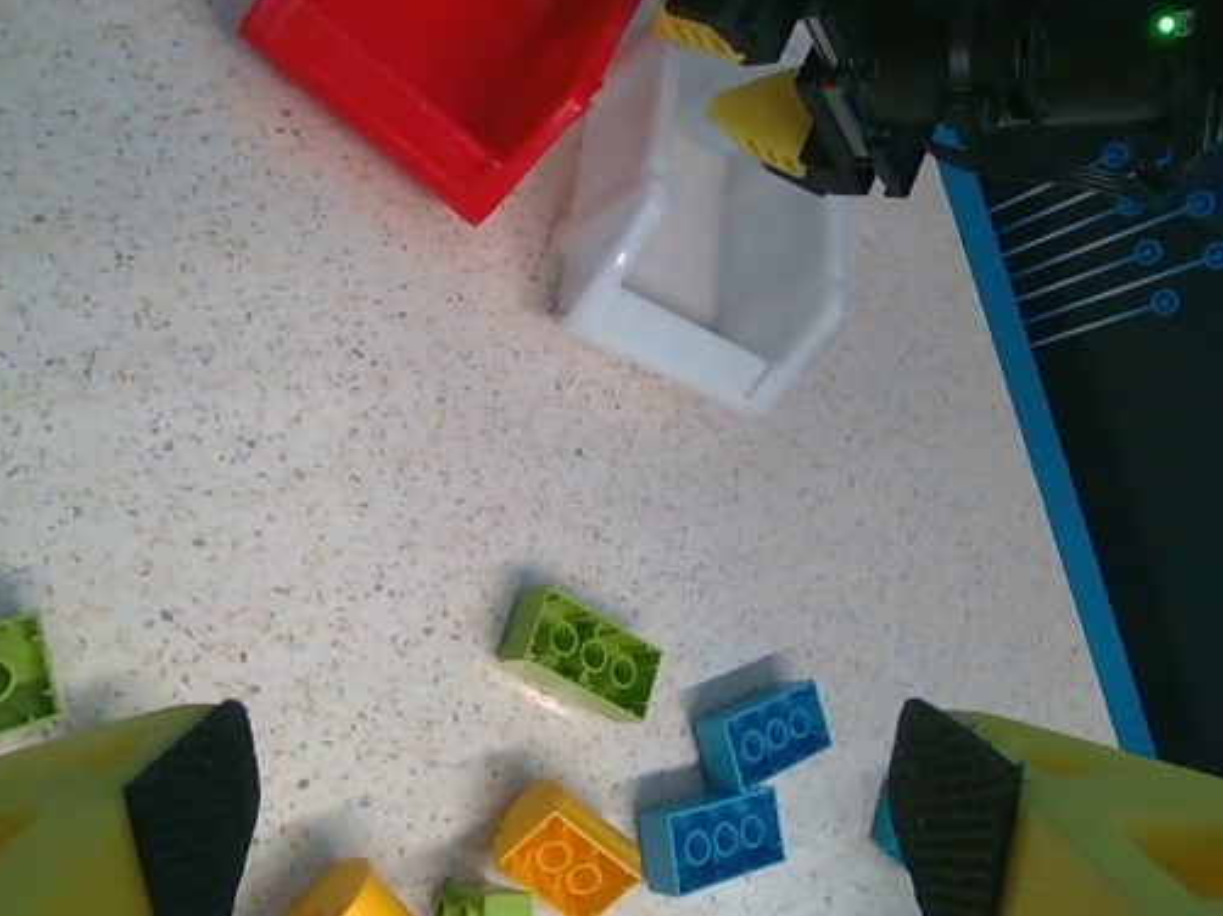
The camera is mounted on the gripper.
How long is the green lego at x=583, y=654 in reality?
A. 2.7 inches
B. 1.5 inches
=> A
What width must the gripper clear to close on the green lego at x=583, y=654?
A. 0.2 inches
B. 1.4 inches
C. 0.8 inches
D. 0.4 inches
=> B
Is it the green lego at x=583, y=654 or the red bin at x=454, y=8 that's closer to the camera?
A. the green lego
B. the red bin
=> A
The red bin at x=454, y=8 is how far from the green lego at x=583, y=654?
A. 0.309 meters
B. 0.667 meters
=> A
